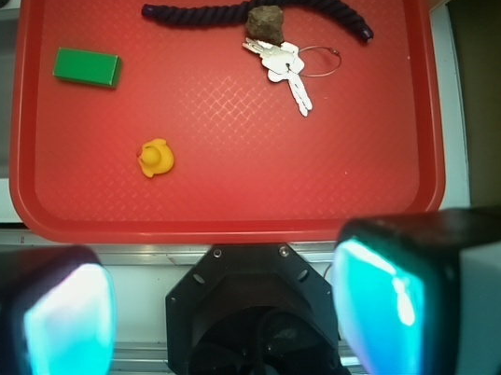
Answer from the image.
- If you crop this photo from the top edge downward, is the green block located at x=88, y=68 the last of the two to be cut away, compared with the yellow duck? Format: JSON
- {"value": "no"}
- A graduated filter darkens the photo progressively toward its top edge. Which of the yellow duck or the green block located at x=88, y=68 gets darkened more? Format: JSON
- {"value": "the green block"}
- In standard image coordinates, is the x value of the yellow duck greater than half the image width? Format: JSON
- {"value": "no"}
